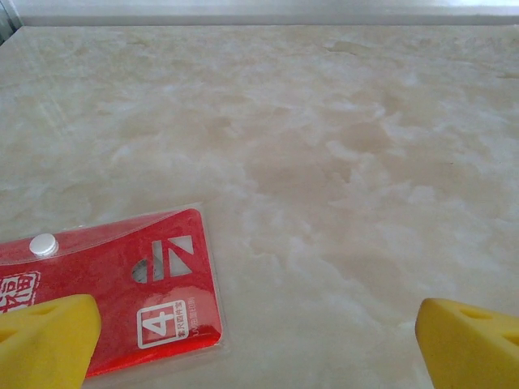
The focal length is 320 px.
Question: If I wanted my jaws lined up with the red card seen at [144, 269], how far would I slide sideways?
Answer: 0.057m left.

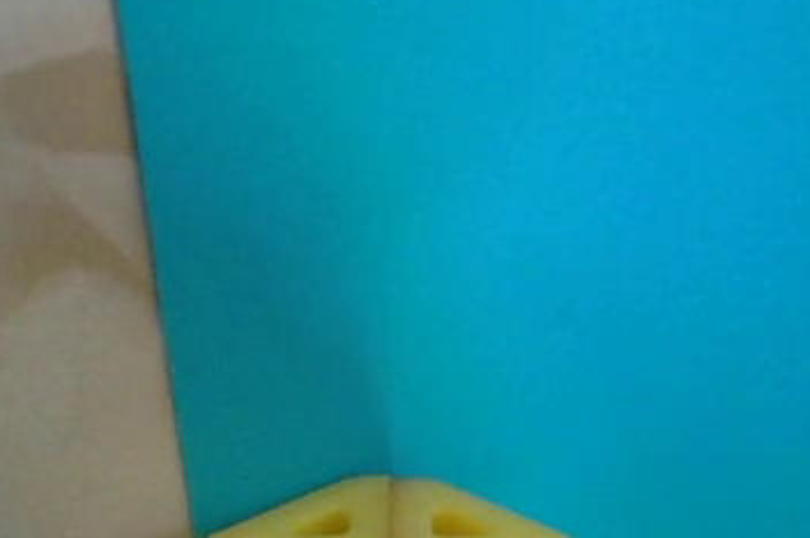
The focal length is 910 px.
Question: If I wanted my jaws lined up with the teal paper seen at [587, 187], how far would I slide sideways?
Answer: 0.022m right.

